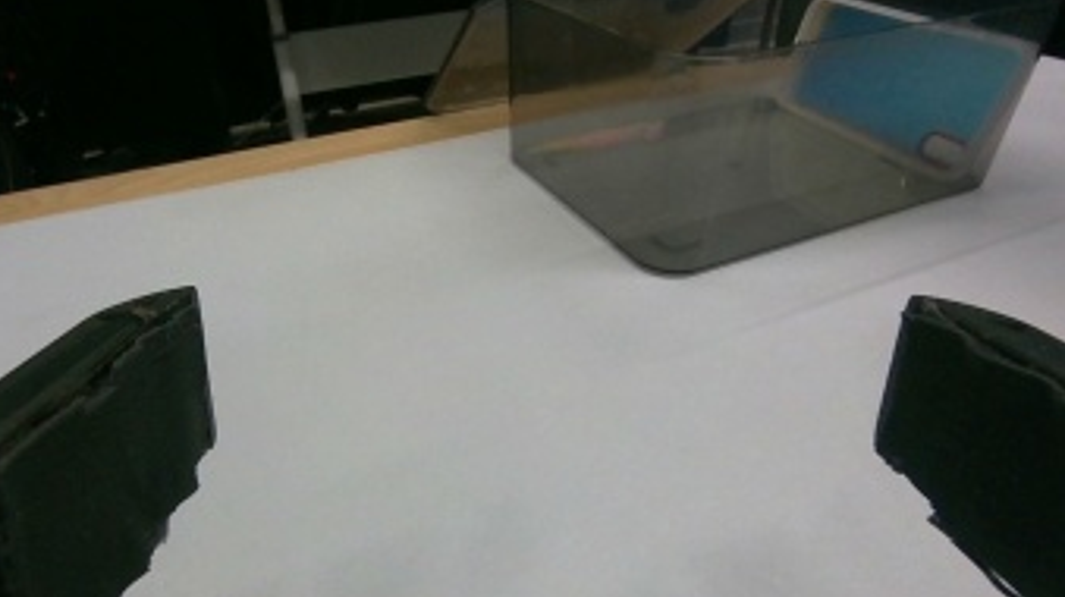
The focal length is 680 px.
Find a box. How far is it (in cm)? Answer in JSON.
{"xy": [771, 105], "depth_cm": 27.4}
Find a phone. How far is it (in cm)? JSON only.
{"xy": [918, 80], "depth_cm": 30.3}
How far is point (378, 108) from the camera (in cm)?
206.3
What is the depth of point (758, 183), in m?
0.296
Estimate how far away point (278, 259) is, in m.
0.335
